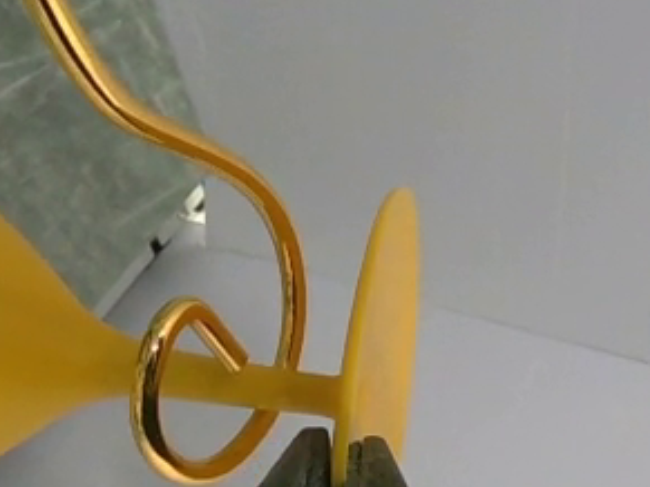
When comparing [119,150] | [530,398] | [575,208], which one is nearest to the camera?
[575,208]

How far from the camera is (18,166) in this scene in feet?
1.42

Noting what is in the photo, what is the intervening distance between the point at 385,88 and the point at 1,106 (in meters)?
0.18

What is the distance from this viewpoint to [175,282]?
56.7 cm

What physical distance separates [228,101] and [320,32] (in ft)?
0.29

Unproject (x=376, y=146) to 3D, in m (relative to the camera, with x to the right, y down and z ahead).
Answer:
(0.027, -0.050, 0.469)

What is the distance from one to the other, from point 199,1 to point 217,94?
5.8cm

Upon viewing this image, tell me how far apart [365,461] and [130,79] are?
15.52 inches

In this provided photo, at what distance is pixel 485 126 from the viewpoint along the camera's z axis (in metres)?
0.42

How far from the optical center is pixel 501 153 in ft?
1.41

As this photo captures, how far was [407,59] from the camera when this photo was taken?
1.397 feet

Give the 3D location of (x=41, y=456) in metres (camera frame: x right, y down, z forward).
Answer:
(-0.158, 0.119, 0.489)

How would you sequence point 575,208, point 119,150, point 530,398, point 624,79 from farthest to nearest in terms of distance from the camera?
point 119,150
point 530,398
point 575,208
point 624,79

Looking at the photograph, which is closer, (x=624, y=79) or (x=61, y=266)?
(x=624, y=79)

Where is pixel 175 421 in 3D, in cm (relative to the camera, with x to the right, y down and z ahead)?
(-8.3, 10.0, 48.9)

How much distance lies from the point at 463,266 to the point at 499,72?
12.4 centimetres

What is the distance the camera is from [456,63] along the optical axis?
0.41 metres

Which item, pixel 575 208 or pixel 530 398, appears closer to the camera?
pixel 575 208

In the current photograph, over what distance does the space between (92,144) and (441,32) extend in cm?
19.0

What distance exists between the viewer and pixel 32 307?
170 mm

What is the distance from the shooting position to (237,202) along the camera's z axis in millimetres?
564

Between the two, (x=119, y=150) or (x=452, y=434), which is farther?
(x=119, y=150)

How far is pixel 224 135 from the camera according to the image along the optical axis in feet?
1.75
